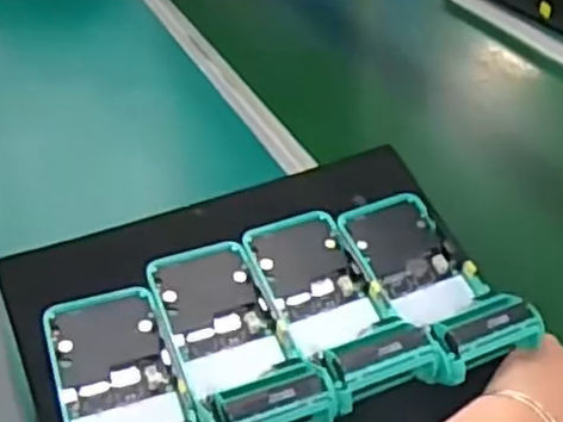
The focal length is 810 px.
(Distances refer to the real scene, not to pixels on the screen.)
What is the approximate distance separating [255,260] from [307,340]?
0.079 m

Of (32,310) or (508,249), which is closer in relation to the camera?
(32,310)

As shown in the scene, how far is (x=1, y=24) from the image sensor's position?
1.306m

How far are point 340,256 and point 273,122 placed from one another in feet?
1.140

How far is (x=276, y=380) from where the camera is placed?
1.630 ft

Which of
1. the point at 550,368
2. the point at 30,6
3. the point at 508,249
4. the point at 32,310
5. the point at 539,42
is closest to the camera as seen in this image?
the point at 550,368

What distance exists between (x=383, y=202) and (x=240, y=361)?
182 mm

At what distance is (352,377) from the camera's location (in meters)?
0.497

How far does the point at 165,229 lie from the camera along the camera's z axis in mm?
641

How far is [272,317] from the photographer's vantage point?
1.869ft

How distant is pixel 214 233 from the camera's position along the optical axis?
651 millimetres

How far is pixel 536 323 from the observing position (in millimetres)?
523

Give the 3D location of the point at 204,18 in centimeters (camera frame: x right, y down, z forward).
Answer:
(-17.1, -43.2, 182.9)

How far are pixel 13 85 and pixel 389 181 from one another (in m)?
0.738

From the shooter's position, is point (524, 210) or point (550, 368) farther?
point (524, 210)

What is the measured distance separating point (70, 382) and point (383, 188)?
0.291 metres

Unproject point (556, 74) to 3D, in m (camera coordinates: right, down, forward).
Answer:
(0.360, -0.179, 1.034)

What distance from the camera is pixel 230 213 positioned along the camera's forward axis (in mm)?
659

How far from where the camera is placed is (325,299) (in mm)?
585

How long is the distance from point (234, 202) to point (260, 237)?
62 mm

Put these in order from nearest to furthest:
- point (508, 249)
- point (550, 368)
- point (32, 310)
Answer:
point (550, 368)
point (32, 310)
point (508, 249)

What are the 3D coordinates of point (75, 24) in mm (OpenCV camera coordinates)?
(-334, -305, 1347)

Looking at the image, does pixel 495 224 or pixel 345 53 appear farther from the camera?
pixel 345 53
